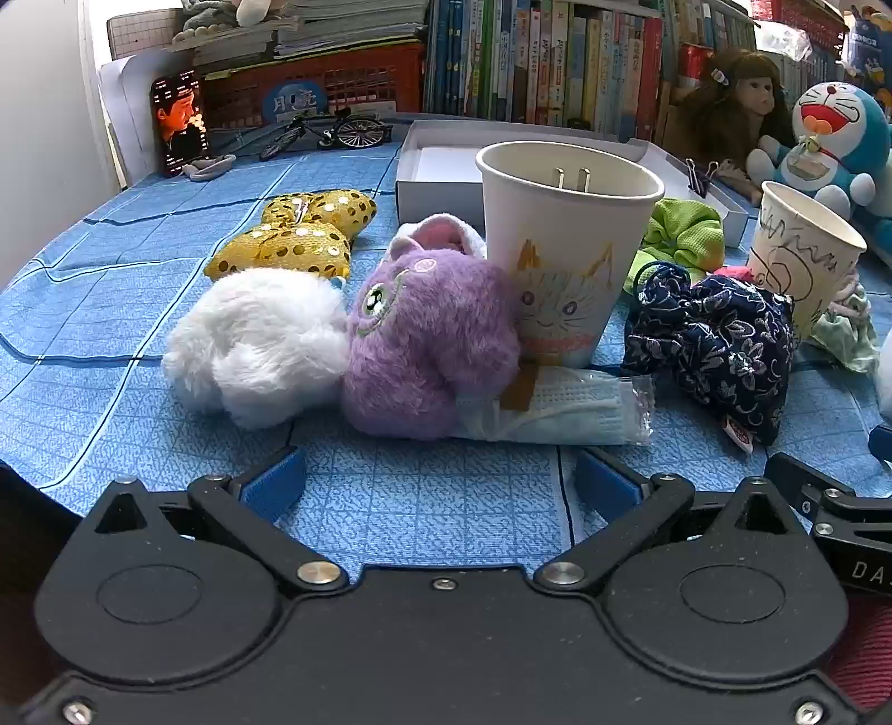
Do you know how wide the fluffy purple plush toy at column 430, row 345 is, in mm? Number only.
66
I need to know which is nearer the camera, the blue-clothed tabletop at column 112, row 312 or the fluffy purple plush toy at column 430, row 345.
fluffy purple plush toy
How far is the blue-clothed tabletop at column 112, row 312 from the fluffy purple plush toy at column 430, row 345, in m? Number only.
0.240
